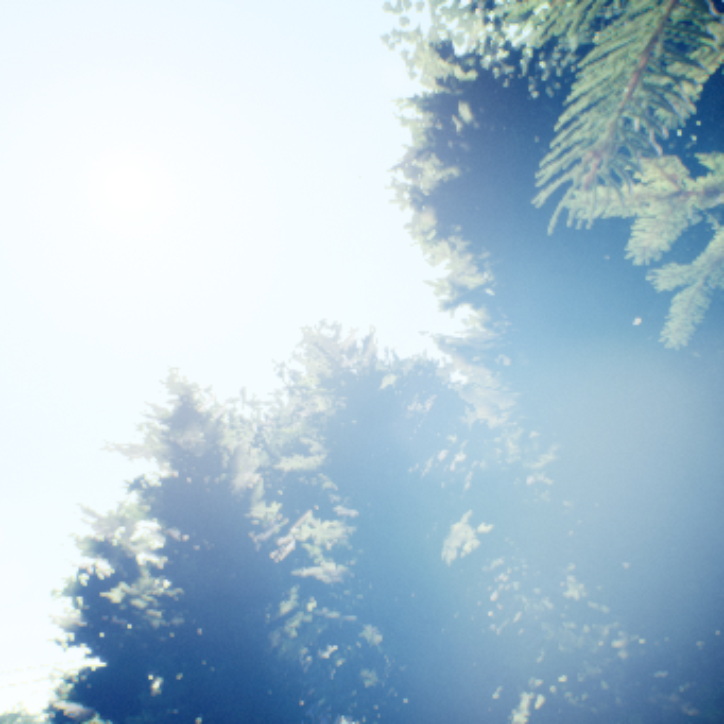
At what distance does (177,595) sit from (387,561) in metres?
5.49

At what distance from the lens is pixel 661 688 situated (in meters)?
10.3

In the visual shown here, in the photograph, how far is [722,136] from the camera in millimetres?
21291

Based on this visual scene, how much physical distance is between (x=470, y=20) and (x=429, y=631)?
19.0 meters

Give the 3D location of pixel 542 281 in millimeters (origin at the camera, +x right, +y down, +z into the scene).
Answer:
(2859, -1264, 10660)

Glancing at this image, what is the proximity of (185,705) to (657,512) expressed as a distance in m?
10.8

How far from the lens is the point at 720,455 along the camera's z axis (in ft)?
27.4

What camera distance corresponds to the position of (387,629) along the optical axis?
12.9 metres

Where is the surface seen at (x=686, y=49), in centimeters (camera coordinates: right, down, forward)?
(800, -766, 1654)

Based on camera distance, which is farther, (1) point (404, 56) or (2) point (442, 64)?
(1) point (404, 56)

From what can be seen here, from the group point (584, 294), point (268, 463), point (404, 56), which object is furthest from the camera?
point (268, 463)

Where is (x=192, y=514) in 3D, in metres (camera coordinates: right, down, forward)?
(-4.06, 3.68, 16.40)

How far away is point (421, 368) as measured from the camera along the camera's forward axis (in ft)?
121

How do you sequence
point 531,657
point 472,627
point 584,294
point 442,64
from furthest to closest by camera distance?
point 442,64, point 472,627, point 531,657, point 584,294

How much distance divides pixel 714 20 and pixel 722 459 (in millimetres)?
8454

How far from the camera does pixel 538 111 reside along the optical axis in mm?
12368

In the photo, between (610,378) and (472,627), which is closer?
(610,378)

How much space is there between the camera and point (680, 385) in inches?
352

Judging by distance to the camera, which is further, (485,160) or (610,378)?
(485,160)

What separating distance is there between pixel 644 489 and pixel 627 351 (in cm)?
277

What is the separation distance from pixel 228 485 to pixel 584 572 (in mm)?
9470

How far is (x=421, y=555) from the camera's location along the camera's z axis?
1258 centimetres

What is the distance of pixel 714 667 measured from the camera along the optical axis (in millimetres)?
9365
